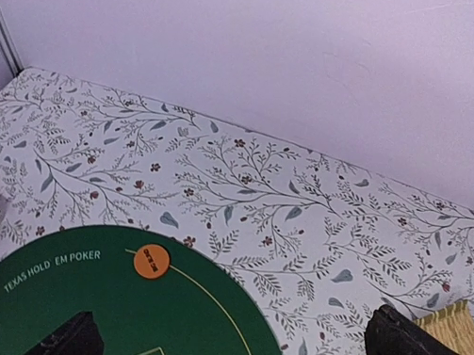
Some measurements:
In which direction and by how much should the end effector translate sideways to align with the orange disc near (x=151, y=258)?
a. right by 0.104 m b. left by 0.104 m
b. left by 0.104 m

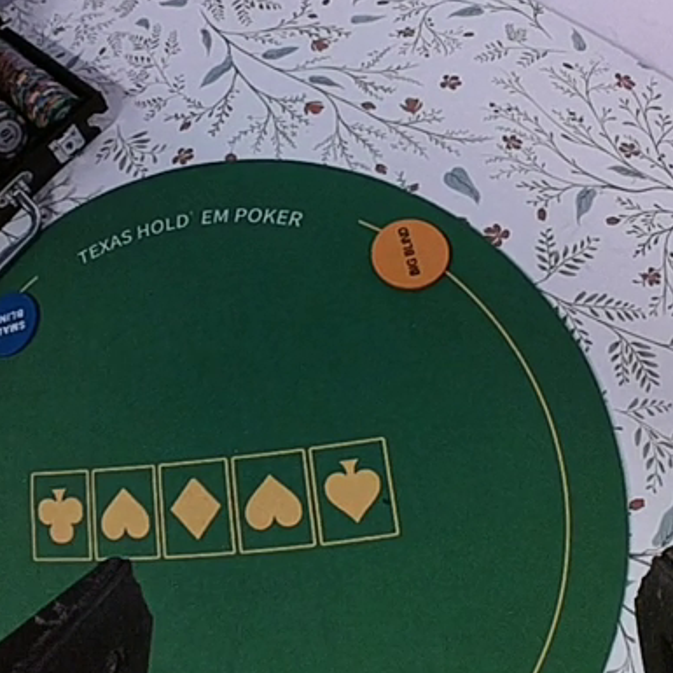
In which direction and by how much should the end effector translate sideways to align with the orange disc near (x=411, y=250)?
right by 0.017 m

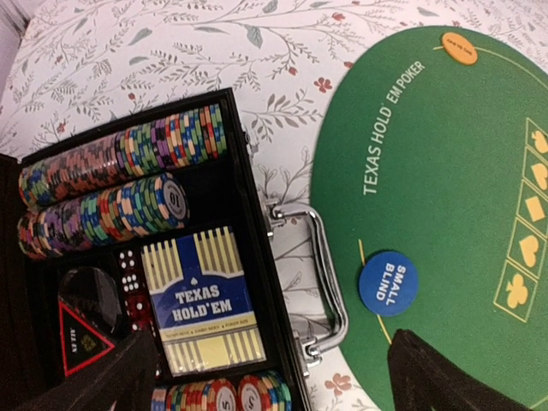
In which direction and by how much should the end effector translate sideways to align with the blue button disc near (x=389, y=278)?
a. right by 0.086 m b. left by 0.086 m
a. right by 0.086 m

